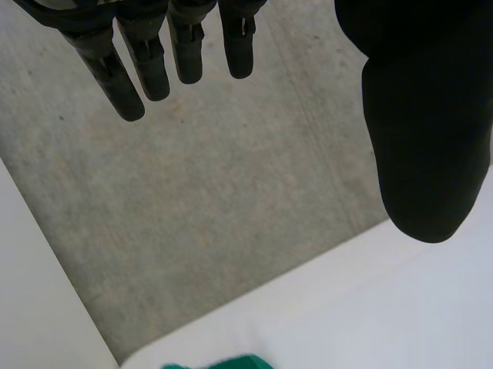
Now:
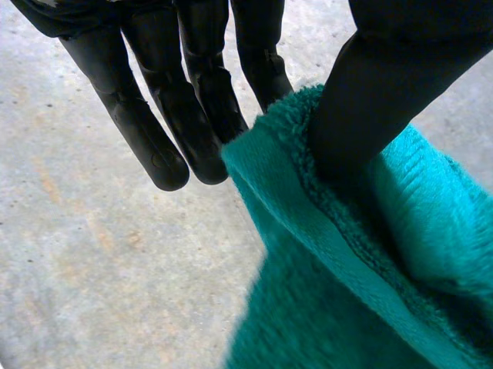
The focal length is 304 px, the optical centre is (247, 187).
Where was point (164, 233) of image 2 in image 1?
[206, 103]
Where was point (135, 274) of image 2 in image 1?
[172, 146]
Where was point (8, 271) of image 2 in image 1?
[40, 127]
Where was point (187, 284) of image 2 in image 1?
[229, 164]
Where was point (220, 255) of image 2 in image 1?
[268, 136]
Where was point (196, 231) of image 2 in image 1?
[242, 105]
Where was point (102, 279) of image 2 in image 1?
[137, 147]
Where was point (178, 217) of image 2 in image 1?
[223, 87]
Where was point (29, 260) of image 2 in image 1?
[61, 116]
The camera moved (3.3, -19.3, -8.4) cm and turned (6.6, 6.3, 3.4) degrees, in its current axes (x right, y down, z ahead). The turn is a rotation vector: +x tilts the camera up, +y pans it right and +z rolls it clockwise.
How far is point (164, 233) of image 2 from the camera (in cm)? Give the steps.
Match in image 1: (206, 103)
Lens distortion: small
With the camera's turn undone = (206, 103) rotated by (-6.6, -6.3, -3.4) degrees = (169, 142)
Shift in y = 142 − 233 = -91 px
Pixels from centre = 142 − 187 = -45 px
Depth = (focal length × move down − pixels from centre × move ahead) ÷ shift = (304 × (-19.3) − (-45) × (-8.4)) ÷ (-91) = (-5867.2 − 378) ÷ (-91) = -6245.2 ÷ (-91) = 68.6 cm
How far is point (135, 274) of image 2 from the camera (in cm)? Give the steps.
Match in image 1: (172, 146)
Lens distortion: small
With the camera's turn undone = (172, 146) rotated by (-6.6, -6.3, -3.4) degrees = (135, 186)
Shift in y = 186 − 274 = -88 px
Pixels from centre = 186 − 187 = -1 px
Depth = (focal length × move down − pixels from centre × move ahead) ÷ shift = (304 × (-19.3) − (-1) × (-8.4)) ÷ (-88) = (-5867.2 − 8.4) ÷ (-88) = -5875.6 ÷ (-88) = 66.8 cm
